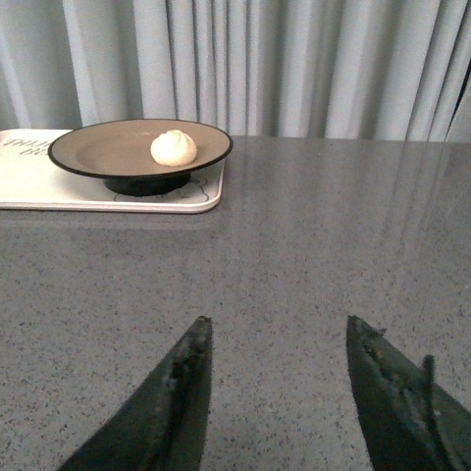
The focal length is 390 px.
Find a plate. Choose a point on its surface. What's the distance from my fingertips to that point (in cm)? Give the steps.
Where the fingertips would meet: at (270, 328), depth ~ 10.0 cm
Plate: at (107, 151), depth ~ 52.4 cm
Forward = object depth - fingertip depth = 52.4 - 10.0 = 42.4 cm
Right of the fingertips ~ -18.5 cm
Down from the fingertips ~ -14.2 cm
Straight-line distance = sqrt(forward**2 + right**2 + down**2) = sqrt(42.4**2 + (-18.5)**2 + (-14.2)**2) = 48.4 cm
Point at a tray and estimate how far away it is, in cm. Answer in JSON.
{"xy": [5, 172], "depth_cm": 52.6}
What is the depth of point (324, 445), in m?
0.211
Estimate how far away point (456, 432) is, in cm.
6.2
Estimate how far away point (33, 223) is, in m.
0.417
